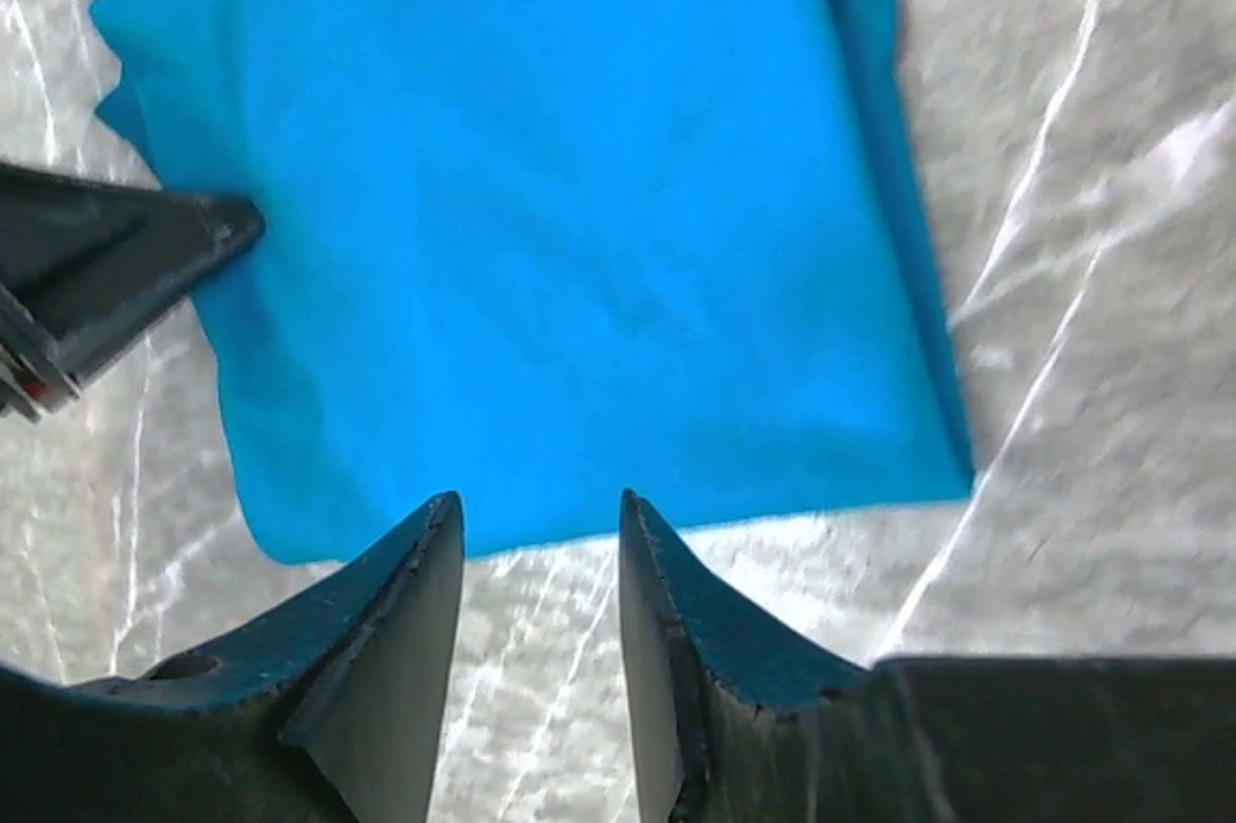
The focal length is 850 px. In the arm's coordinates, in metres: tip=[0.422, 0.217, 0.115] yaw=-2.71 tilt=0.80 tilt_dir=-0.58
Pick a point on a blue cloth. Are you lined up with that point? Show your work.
Blue cloth: pixel (573, 157)
Going straight down, the gripper lands at: (710, 415)
Error right in the image ≈ -0.038 m
Error up in the image ≈ 0.067 m
Image right, in the arm's axes = (cos(yaw), sin(yaw)) = (cos(-2.71), sin(-2.71)) = (-0.908, -0.418)
Image up, in the arm's axes = (-sin(yaw), cos(yaw)) = (0.418, -0.908)
Move = error right × image right + error up × image up = -0.038 × (-0.908, -0.418) + 0.067 × (0.418, -0.908) = (0.063, -0.045) m
New position = tip + move = (0.422, 0.217) + (0.063, -0.045) = (0.485, 0.172) m
Distance to move = √(0.063² + (-0.045)²) = 0.077 m
Lined up (within 0.02 m)? 0.077 ≥ 0.02, so no
